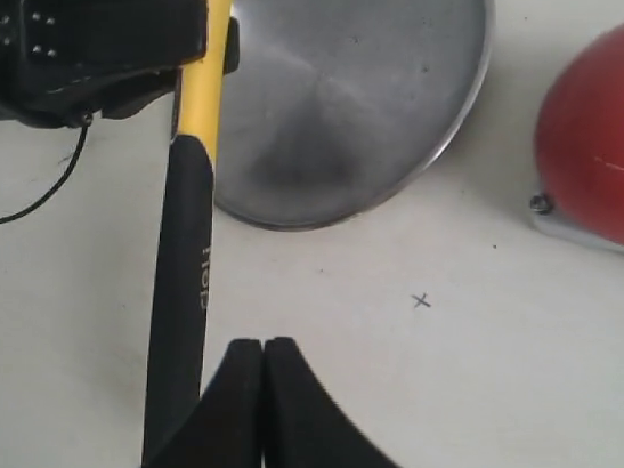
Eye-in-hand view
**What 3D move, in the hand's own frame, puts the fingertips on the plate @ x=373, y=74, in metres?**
right by 0.066, up by 0.042 and forward by 0.224

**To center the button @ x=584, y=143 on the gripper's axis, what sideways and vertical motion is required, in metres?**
right by 0.114 and up by 0.031

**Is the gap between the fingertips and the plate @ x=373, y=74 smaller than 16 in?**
Yes

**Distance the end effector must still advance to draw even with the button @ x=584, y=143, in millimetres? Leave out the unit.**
93

